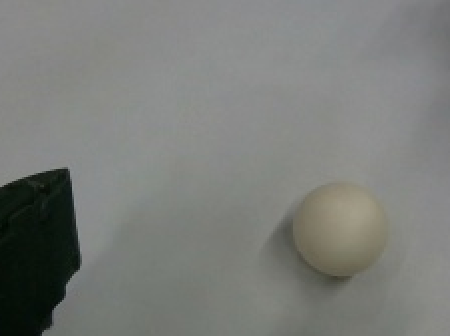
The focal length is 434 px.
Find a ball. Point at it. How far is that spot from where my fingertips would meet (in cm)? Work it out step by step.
Where the fingertips would meet: at (285, 199), depth ≈ 11.4 cm
Ball: at (341, 229), depth ≈ 17.1 cm
Forward = object depth - fingertip depth = 17.1 - 11.4 = 5.7 cm
Right of the fingertips ≈ 2.7 cm
Down from the fingertips ≈ 1.6 cm
Distance = √(forward² + right² + down²) = √(5.7² + 2.7² + 1.6²) = 6.5 cm
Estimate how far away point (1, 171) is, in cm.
22.7
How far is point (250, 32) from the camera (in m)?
0.293
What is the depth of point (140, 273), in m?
0.195
